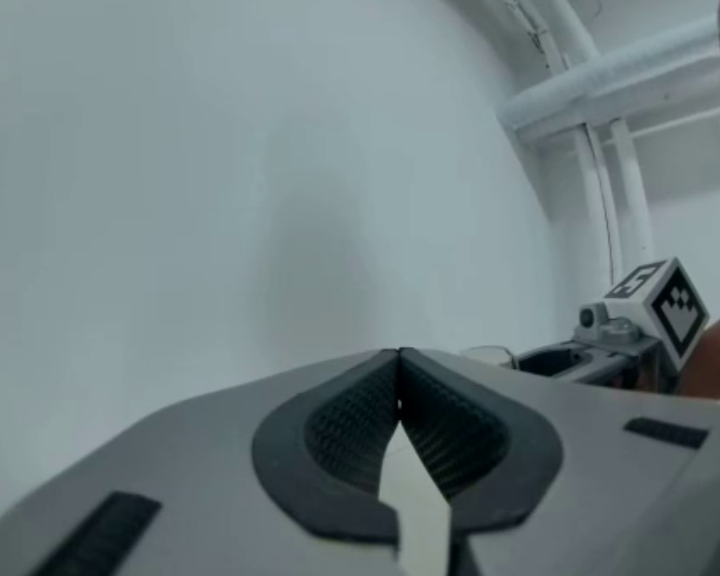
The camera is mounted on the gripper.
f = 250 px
* **depth gap the spot at (x=551, y=334) vs the spot at (x=509, y=165) (inches):** 8
* **the spot at (x=595, y=151) depth value (inches):** 32
* **the spot at (x=326, y=253) depth (from camera) (inches):** 21
* **spatial distance the spot at (x=256, y=336) to the spot at (x=551, y=334) (inches):** 56
* **depth offset the spot at (x=321, y=12) relative to the spot at (x=207, y=58) (inches):** 4
